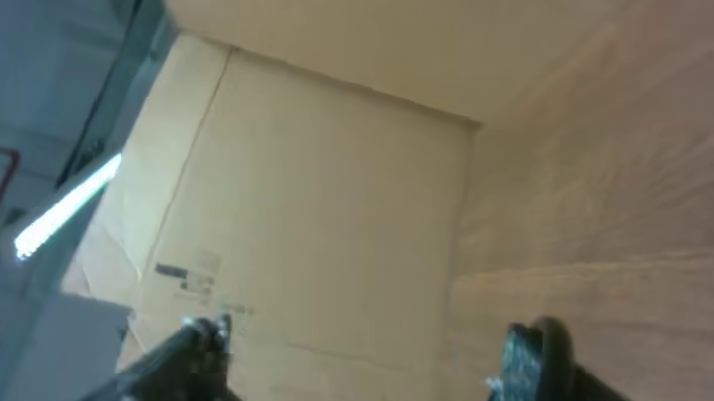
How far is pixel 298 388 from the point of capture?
0.95m

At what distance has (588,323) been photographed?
53.1cm

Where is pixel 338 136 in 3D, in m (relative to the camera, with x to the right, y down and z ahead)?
(-0.046, -0.162, 1.080)

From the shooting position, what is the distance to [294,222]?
1022 millimetres

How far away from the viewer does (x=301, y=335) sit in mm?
970

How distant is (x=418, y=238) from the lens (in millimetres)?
1056

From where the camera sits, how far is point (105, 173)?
2.96 metres

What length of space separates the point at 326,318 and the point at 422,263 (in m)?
0.26

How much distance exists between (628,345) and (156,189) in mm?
915

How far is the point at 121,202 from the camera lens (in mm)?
946

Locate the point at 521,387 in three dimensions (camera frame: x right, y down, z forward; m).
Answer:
(0.031, 0.036, 0.082)

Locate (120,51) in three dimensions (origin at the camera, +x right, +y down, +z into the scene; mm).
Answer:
(-1729, -1095, 3147)

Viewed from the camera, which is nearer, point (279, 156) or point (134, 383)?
point (134, 383)

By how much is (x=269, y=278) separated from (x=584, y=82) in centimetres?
73.7

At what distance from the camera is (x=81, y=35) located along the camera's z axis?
10.113 feet

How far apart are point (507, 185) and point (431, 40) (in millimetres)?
318

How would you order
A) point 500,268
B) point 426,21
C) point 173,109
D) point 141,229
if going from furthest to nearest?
point 173,109 → point 141,229 → point 500,268 → point 426,21

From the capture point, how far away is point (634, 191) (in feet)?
1.65

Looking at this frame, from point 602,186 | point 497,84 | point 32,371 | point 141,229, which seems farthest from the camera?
point 32,371

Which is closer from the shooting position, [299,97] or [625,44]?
[625,44]

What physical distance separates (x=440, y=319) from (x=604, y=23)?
2.273 ft

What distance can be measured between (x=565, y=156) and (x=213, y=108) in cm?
77.8

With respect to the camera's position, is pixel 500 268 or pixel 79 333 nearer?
pixel 500 268
